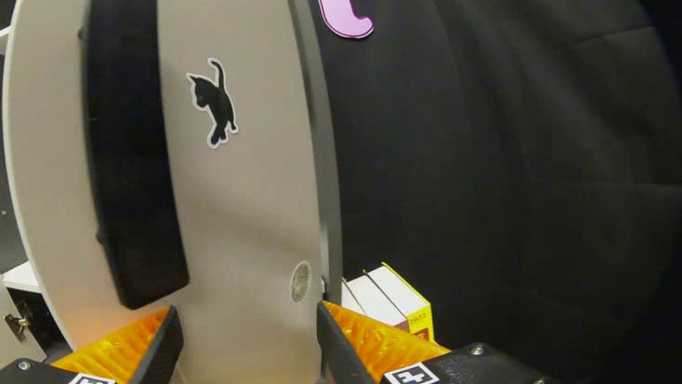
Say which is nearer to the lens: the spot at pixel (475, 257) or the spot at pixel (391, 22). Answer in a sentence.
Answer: Of the two, the spot at pixel (475, 257) and the spot at pixel (391, 22), the one nearest the camera is the spot at pixel (391, 22).
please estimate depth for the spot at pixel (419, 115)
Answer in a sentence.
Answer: Looking through the camera, the spot at pixel (419, 115) is about 862 millimeters away.
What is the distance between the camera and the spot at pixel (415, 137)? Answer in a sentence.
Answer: The spot at pixel (415, 137) is at a depth of 862 millimeters.
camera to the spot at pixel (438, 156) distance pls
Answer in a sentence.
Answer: In this image, the depth of the spot at pixel (438, 156) is roughly 888 millimeters.
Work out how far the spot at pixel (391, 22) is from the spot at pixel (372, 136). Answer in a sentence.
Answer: A straight line from the spot at pixel (391, 22) to the spot at pixel (372, 136) would be 446 millimeters long.
